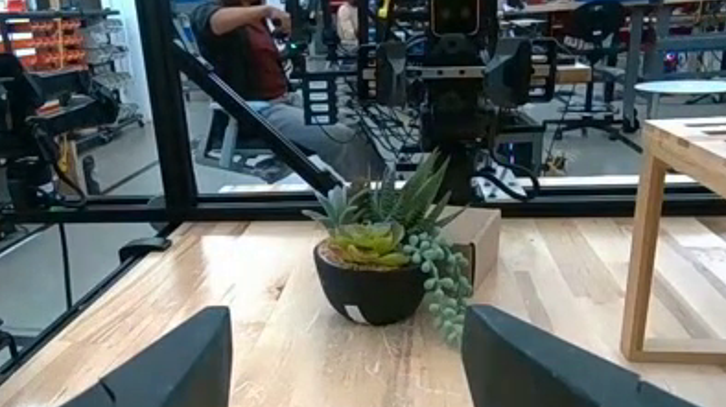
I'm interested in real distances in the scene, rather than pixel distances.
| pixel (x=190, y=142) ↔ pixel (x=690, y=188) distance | 24 inches. |
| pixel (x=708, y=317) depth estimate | 19 inches. |
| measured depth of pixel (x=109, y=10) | 159 inches. |
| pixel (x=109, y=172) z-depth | 145 inches. |
